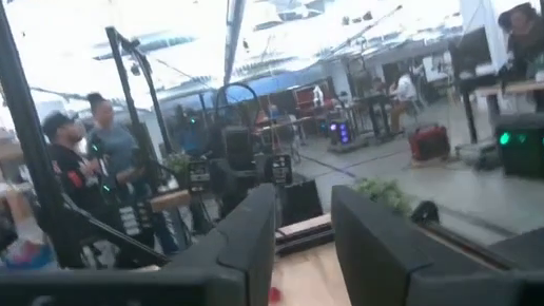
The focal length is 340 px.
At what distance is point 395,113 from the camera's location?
511.3cm

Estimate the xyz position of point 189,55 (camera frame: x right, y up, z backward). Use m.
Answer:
(-1.164, 1.373, -4.804)

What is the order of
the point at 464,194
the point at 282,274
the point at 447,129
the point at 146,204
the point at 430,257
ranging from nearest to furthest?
1. the point at 430,257
2. the point at 282,274
3. the point at 146,204
4. the point at 464,194
5. the point at 447,129

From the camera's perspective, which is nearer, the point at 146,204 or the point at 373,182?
the point at 373,182

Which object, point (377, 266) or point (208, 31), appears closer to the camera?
point (377, 266)

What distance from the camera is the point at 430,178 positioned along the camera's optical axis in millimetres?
4164

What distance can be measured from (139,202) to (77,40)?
2840 mm

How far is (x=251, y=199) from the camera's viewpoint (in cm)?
8.9

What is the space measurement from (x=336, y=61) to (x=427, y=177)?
2.21 metres

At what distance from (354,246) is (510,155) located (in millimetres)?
4054

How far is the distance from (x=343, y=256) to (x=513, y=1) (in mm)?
4977

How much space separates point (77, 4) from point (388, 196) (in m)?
4.24

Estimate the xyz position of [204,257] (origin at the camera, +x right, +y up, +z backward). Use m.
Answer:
(-0.012, -0.018, -0.061)

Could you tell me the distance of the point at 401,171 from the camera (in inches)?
188.78

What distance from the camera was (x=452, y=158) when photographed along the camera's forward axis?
4.72 meters

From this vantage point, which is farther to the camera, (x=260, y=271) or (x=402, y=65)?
(x=402, y=65)

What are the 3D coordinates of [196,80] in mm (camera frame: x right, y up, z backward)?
(-1036, 995, -4711)

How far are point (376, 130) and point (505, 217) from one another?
9.182ft

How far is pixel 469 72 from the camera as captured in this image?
13.990ft

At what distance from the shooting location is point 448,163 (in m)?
4.64

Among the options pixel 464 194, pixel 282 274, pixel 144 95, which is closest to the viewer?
pixel 282 274

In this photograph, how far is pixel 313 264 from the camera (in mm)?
690

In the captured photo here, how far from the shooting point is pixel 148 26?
4.48 metres
